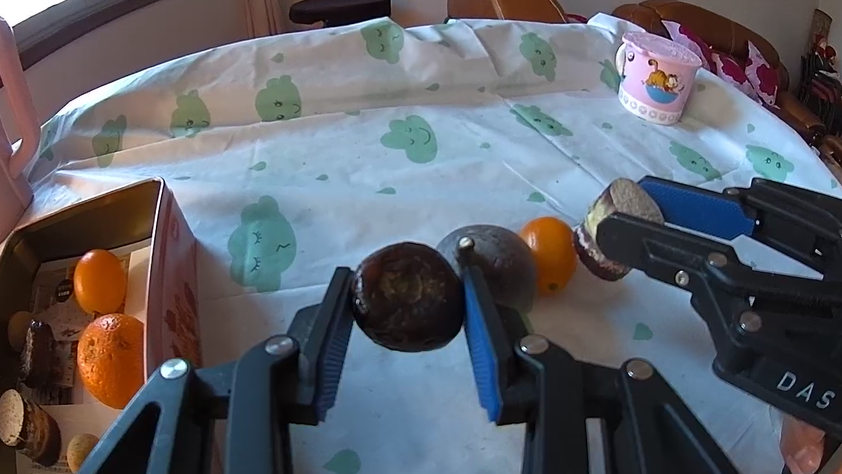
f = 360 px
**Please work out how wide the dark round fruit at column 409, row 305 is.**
~3.3 centimetres.

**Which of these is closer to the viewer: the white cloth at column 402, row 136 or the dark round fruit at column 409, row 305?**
The dark round fruit.

